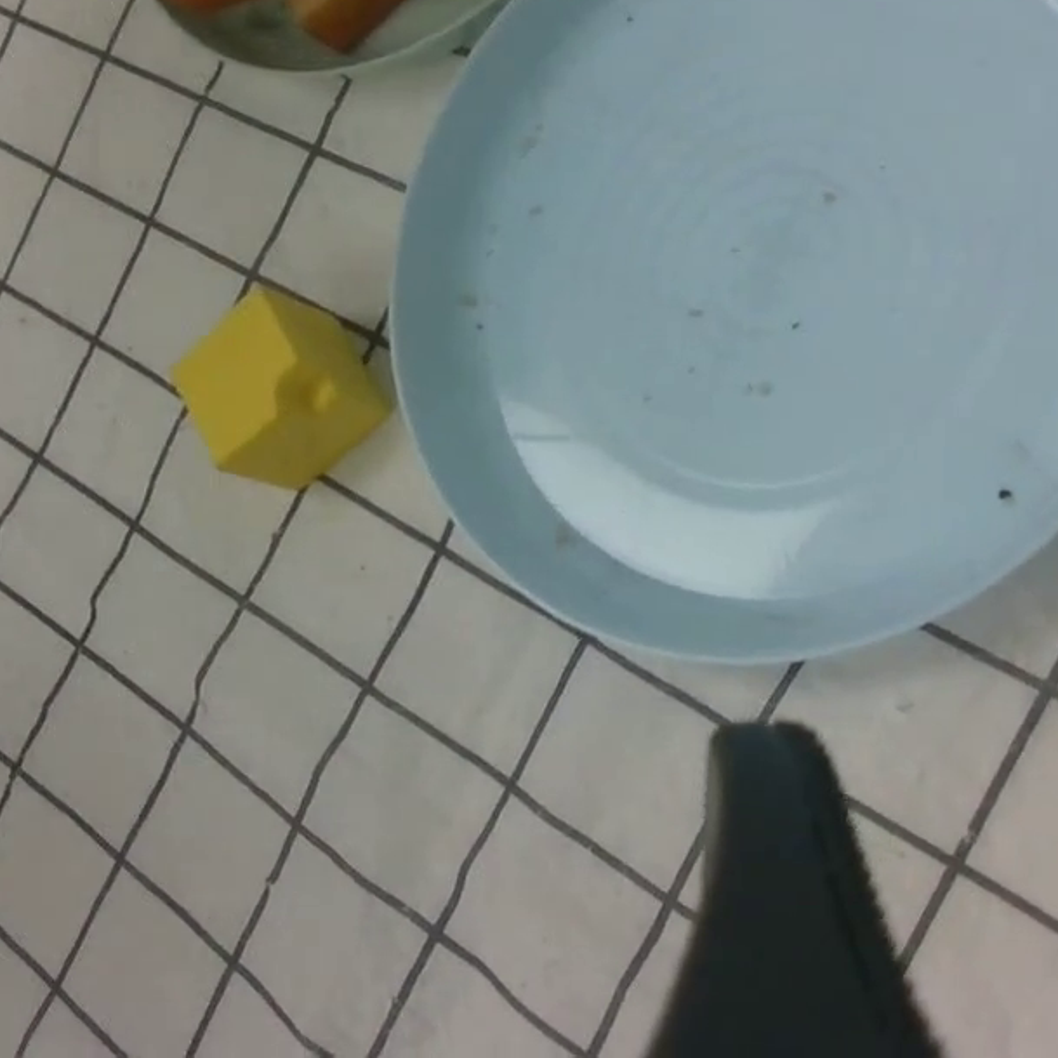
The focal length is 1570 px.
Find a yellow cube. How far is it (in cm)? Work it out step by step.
Location: (287, 403)
Edge pixels: (218, 326), (336, 461)
Apparent size = √((336 − 218)² + (461 − 326)²) = 179 px
True size ≈ 4.6 cm
Depth = focal length × true size ÷ apparent size = 1570 × 4.6 ÷ 179 = 40.3 cm
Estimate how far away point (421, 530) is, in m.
0.400
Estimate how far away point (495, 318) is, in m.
0.399
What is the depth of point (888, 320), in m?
0.346
